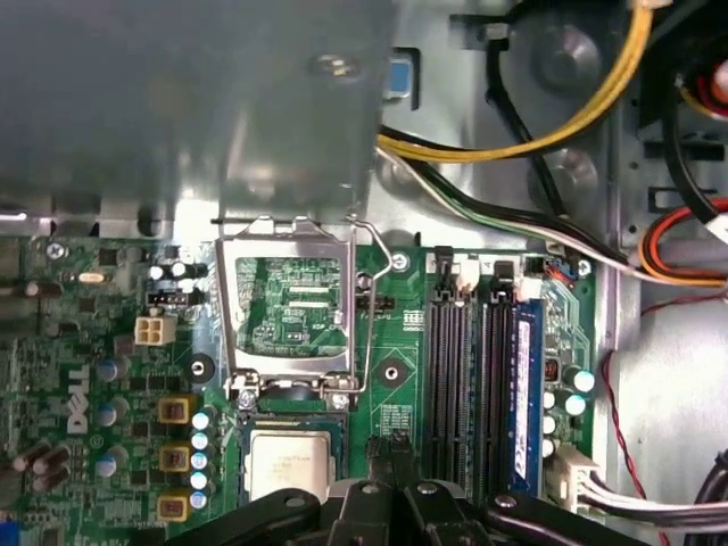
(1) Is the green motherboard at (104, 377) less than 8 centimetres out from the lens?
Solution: no
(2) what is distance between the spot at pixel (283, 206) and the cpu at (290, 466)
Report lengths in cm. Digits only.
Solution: 9.8
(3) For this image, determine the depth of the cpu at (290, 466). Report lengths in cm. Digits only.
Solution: 16.8
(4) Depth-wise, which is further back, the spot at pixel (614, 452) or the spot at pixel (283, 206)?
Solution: spot at pixel (614, 452)
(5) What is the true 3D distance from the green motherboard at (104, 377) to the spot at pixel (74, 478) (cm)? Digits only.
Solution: 4.4
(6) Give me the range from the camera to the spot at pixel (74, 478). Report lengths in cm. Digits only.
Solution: 17.2
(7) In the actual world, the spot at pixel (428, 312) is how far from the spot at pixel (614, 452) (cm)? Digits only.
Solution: 9.8
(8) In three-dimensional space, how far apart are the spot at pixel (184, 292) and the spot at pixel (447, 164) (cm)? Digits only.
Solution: 11.7
